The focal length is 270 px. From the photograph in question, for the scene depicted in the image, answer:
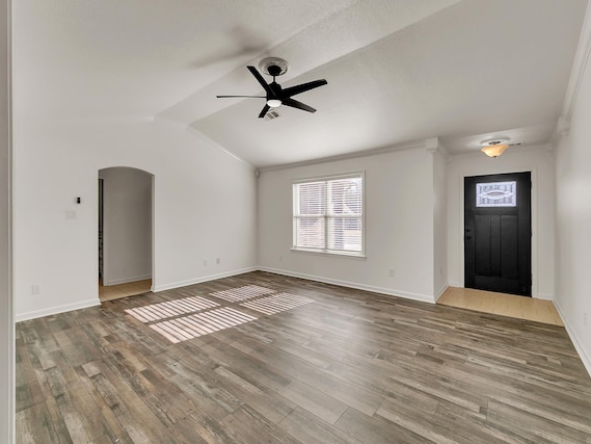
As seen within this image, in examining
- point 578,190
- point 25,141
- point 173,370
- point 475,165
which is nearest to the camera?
point 173,370

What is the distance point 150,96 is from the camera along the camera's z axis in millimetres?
3660

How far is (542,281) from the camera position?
4676 mm

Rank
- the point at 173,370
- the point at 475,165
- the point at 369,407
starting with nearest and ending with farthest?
the point at 369,407
the point at 173,370
the point at 475,165

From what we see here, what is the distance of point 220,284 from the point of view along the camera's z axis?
542 centimetres

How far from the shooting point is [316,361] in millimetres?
2577

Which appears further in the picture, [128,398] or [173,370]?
[173,370]

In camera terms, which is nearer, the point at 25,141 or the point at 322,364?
the point at 322,364

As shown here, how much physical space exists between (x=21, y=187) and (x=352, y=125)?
465cm

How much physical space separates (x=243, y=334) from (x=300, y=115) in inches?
124

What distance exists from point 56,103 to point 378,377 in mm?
4698

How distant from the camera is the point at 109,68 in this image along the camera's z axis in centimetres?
275

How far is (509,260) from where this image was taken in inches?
193

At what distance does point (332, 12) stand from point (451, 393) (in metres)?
3.14

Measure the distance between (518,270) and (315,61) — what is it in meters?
4.81

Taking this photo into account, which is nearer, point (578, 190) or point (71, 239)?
point (578, 190)

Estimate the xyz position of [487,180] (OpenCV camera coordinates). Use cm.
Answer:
(347, -75, 511)

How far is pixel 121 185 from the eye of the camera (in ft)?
18.4

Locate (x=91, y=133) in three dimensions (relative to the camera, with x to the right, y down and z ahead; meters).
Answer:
(-3.11, -1.35, 4.09)

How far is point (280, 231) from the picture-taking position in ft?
21.3

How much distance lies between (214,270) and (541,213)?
6.03 m

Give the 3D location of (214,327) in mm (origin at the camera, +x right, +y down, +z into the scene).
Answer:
(-1004, 1288, 3344)

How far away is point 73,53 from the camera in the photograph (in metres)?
2.40
